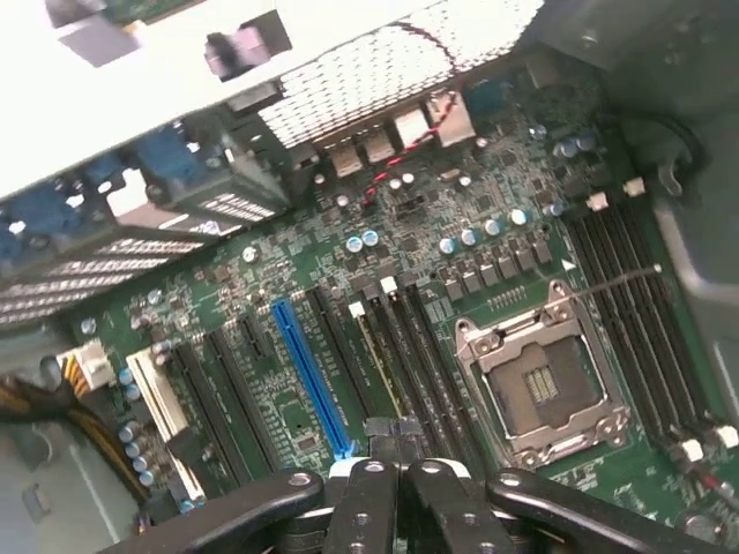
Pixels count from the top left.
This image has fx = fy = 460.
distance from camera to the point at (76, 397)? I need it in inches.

8.6

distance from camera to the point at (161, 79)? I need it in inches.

3.9

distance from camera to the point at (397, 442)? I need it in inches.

5.3

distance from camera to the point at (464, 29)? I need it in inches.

6.3

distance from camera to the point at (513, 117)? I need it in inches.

9.7

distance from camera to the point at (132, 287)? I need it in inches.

10.0

